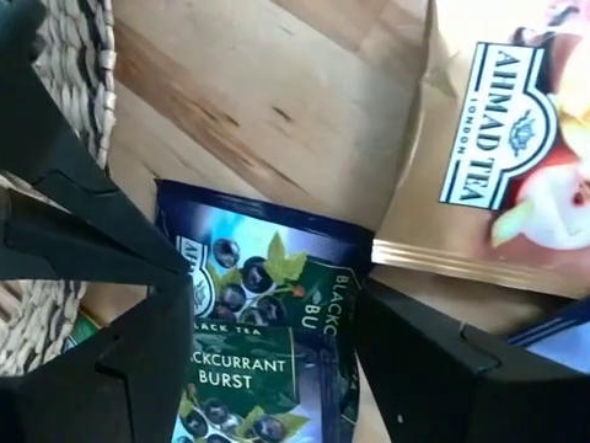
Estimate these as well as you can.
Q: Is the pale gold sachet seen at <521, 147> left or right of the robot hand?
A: Easy: right.
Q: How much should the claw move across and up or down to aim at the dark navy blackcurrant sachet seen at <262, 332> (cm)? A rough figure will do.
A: Approximately 0 cm to the left and 1 cm down.
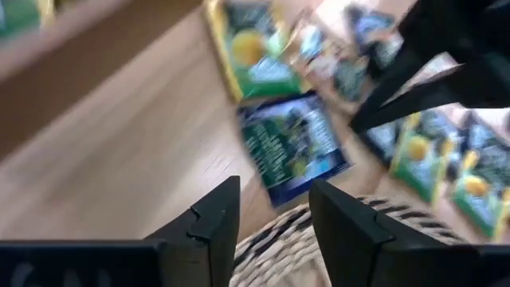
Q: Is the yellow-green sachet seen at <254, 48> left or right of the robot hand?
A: Easy: left.
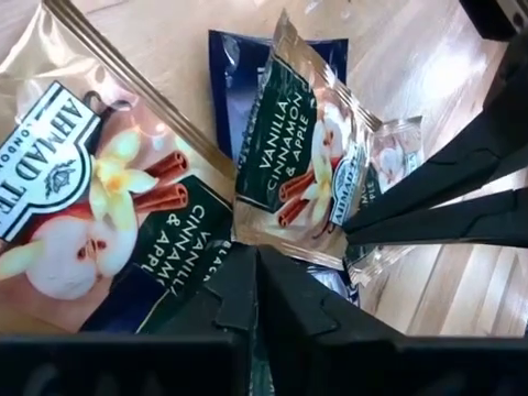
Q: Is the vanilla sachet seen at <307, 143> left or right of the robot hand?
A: Easy: right.
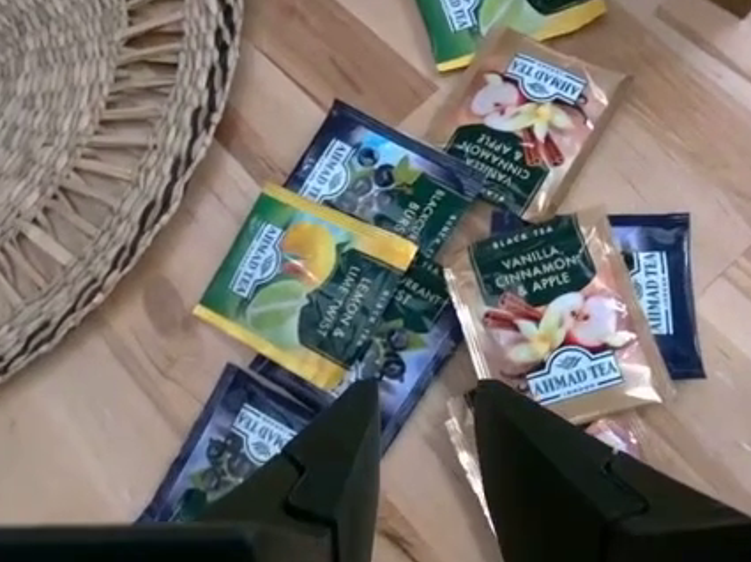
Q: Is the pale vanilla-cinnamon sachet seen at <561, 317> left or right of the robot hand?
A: Easy: right.
